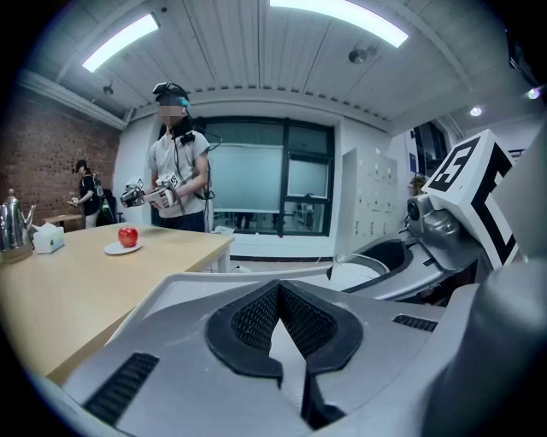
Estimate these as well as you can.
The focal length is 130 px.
Question: How far does the camera sit from point column 283, row 116? Report lengths in feet.
Answer: Approximately 6.8 ft.

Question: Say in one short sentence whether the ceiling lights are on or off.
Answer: The ceiling lights are on.

Question: Let me know the depth of the person near column 179, row 171. Report lengths in feet.
Answer: 2.3 ft.

Question: does the camera sit more than 5 ft from point column 292, row 120
Answer: yes

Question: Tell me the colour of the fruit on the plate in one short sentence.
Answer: The fruit on the plate is red.

Question: Identify the one closer to the camera: point column 197, row 174 or point column 373, row 125.
Answer: That's point column 197, row 174.

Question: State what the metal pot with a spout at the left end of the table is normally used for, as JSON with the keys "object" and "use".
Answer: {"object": "metal pot with a spout", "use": "holding and pouring drinks or hot water"}

